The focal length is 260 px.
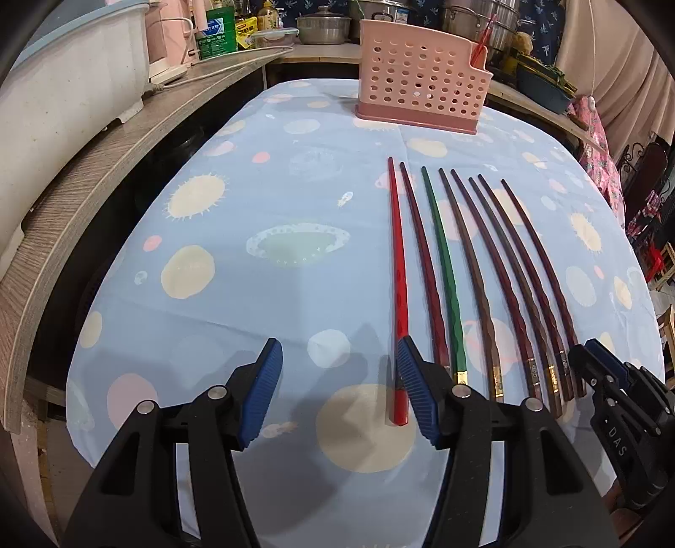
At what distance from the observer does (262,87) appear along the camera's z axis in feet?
1.684

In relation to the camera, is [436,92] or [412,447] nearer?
[412,447]

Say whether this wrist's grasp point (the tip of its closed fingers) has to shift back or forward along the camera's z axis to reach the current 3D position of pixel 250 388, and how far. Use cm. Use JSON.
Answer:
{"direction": "back", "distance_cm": 5.2}

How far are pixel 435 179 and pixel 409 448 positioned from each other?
0.231 meters

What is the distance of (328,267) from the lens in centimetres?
17.6

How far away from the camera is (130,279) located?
0.165 m

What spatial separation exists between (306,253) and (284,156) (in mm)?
132

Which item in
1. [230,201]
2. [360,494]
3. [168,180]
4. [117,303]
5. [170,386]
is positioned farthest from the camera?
[168,180]

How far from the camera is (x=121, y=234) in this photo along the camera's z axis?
0.445 m

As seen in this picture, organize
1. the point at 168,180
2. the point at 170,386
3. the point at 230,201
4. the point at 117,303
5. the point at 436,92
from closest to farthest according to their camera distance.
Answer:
the point at 170,386
the point at 117,303
the point at 230,201
the point at 436,92
the point at 168,180

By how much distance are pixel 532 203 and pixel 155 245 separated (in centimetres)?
38.8

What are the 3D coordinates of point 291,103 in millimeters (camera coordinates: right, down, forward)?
(-75, -269, 342)

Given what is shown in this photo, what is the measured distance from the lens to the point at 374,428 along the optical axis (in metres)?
0.121

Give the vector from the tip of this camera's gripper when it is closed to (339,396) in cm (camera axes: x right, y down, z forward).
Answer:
(0.1, 3.2, 0.1)

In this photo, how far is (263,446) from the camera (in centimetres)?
11.3

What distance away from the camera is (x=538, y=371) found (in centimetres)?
13.3

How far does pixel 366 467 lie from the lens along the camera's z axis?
10.9 cm

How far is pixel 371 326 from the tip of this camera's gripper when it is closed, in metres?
0.031

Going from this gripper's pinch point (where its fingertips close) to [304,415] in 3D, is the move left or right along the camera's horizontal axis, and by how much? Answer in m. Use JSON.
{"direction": "left", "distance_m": 0.018}

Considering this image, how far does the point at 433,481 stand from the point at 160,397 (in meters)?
0.170

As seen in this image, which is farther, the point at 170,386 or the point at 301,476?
the point at 170,386

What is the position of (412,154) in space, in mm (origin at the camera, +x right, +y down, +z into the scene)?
(82, -132, 258)

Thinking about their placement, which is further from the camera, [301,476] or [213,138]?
[213,138]

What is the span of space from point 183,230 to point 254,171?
92mm

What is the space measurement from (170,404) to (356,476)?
11.7 cm

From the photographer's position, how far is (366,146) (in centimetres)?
26.4

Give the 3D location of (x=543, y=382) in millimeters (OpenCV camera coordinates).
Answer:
(145, 77, 128)
